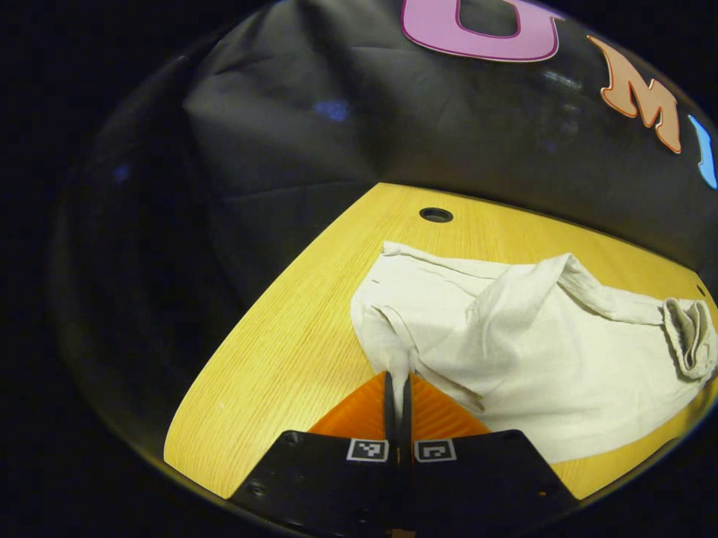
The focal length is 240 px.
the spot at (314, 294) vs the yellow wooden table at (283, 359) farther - The spot at (314, 294)
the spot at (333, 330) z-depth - 17.9cm
